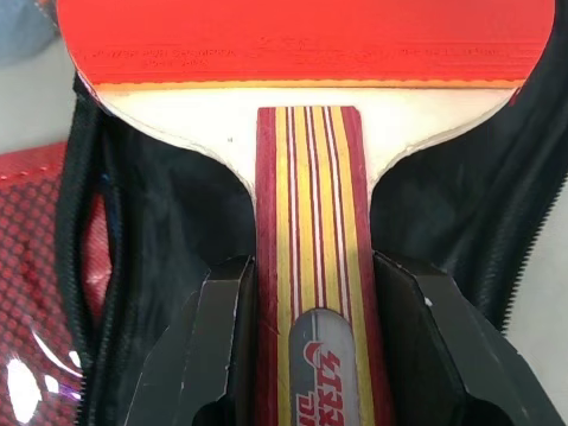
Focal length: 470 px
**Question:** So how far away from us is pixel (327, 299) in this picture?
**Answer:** ~8.7 cm

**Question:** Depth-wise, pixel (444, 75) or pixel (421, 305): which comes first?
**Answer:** Pixel (421, 305)

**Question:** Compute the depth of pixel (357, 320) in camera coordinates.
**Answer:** ~8.6 cm

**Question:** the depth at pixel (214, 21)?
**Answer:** ~11.9 cm

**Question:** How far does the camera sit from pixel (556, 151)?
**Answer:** ~15.9 cm

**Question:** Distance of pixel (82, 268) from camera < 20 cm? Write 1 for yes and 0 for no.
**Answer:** 1

